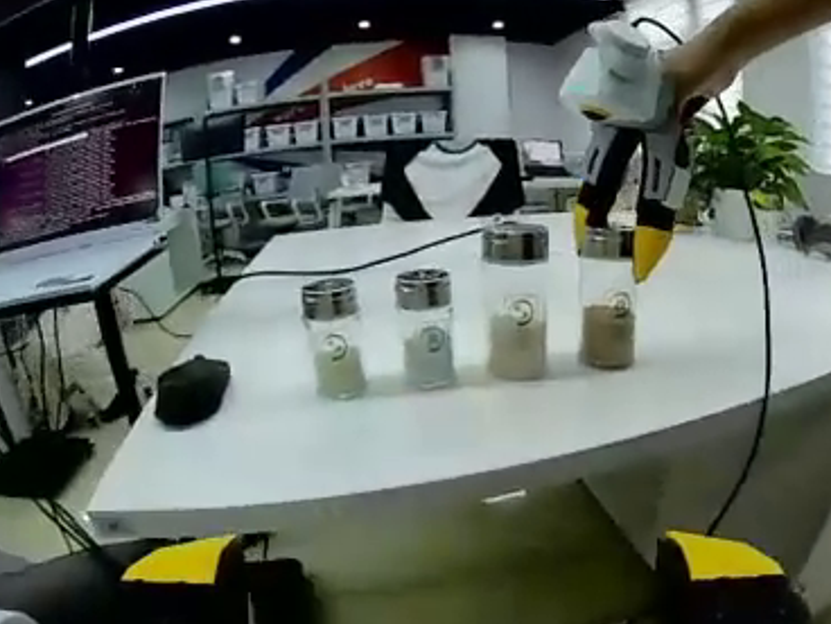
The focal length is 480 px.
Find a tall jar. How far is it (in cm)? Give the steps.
Pixel: (513, 247)
Endpoints: (515, 224), (515, 378)
Apparent size = 378 − 224 = 154 px
Real size ≈ 12.7 cm
Distance from the camera = focal length × real size ÷ apparent size = 480 × 12.7 ÷ 154 = 39.6 cm
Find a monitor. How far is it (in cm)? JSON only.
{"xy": [75, 159], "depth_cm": 50.0}
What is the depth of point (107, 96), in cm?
49.9
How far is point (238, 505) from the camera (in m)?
0.253
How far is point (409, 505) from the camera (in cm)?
27.9
